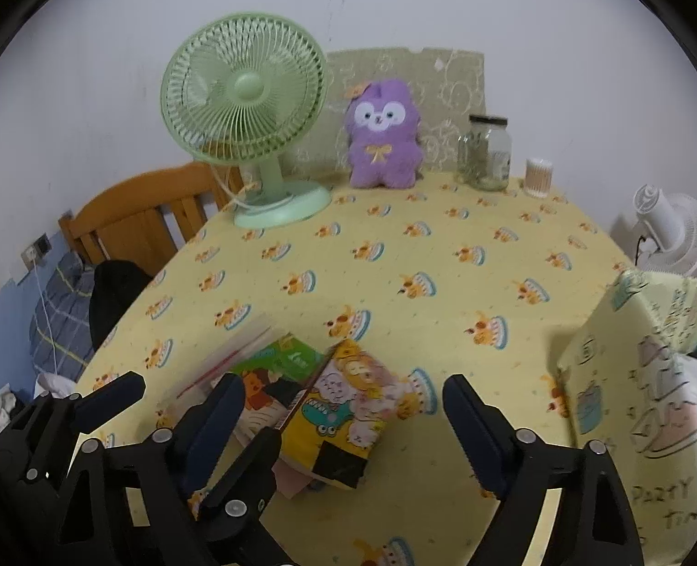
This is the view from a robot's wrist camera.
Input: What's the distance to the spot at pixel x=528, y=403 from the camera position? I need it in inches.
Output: ~5.9 in
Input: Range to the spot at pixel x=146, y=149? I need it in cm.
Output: ~56.7 cm
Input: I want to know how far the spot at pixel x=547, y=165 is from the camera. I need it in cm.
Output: ~39.4 cm
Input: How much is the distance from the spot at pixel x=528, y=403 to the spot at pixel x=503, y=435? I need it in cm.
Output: ~12.1 cm
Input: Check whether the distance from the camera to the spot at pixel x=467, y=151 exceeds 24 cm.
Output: yep
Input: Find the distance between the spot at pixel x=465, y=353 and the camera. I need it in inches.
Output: ~7.7 in
